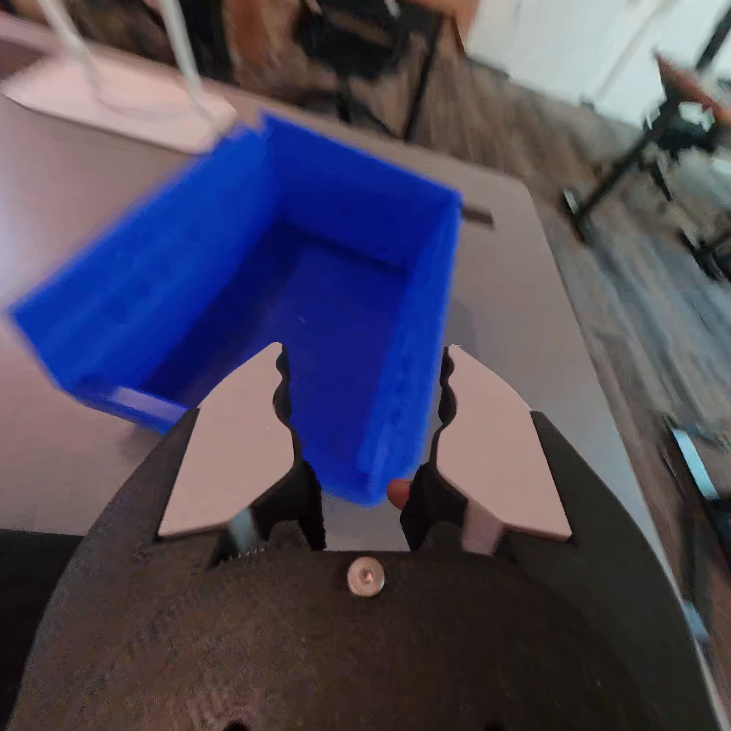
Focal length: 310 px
Question: Could you estimate how far pixel 387,58 is from the camera?
1. 1489 mm
2. 3232 mm
Answer: 1

Question: What is the distance between the camera and pixel 357,346?
1. 214 mm
2. 310 mm
3. 101 mm
4. 147 mm
Answer: 2

Question: How far does the camera sit from pixel 527,186?
1. 1061 mm
2. 734 mm
3. 2219 mm
4. 1534 mm
Answer: 3

Question: Say the depth of pixel 686,47.
1. 3169 mm
2. 2228 mm
Answer: 1

